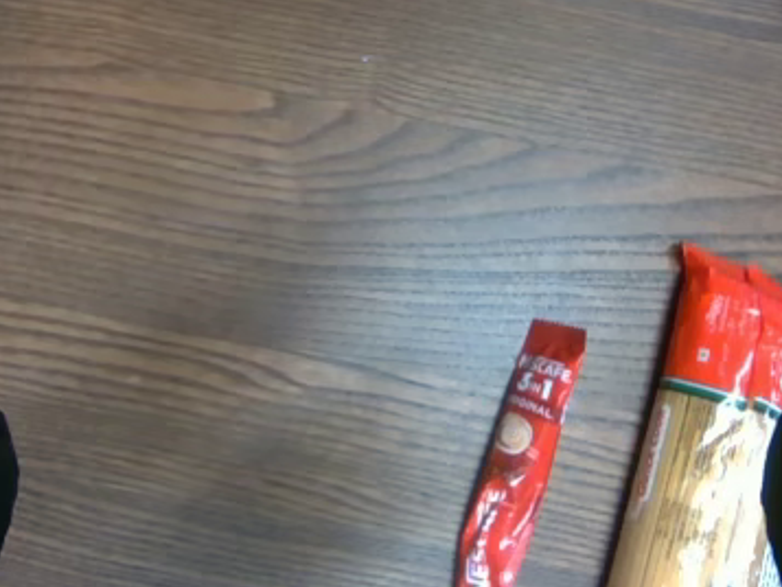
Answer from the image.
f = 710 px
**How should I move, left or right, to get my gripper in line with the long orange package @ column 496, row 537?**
right

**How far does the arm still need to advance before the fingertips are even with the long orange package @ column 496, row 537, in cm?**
13.9 cm

